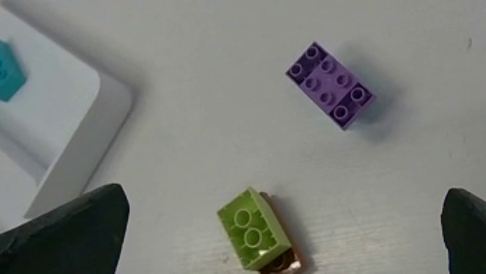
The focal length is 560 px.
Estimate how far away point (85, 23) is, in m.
0.542
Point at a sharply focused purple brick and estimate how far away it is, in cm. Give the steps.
Position in the image: (333, 86)
Opposite edges: (314, 102), (345, 68)
Apparent span = √((345 − 314)² + (102 − 68)²) = 46 px
Physical span ≈ 3.1 cm
Distance = focal length × physical span / apparent span = 560 × 3.1 / 46 = 37.7 cm
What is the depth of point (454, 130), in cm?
37.0
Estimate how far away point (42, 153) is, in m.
0.515
